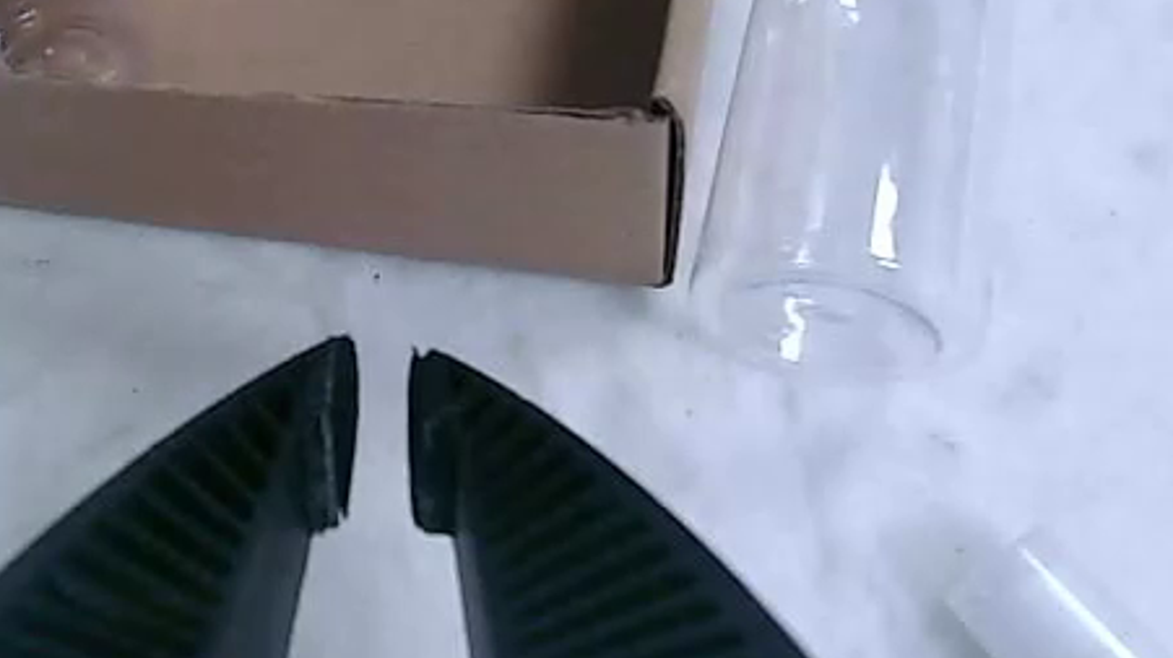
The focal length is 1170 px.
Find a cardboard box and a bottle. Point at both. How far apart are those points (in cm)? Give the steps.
Cardboard box: pixel (435, 48), depth ~ 24.8 cm
Bottle: pixel (838, 256), depth ~ 21.0 cm
Offset in the image plane ~ 8.3 cm
Depth offset = 24.8 - 21.0 = 3.8 cm
Distance = sqrt(offset in the image plane**2 + depth offset**2) = sqrt(8.3**2 + 3.8**2) = 9.1 cm
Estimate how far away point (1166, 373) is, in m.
0.194
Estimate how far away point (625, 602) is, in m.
0.096
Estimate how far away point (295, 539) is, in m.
0.122
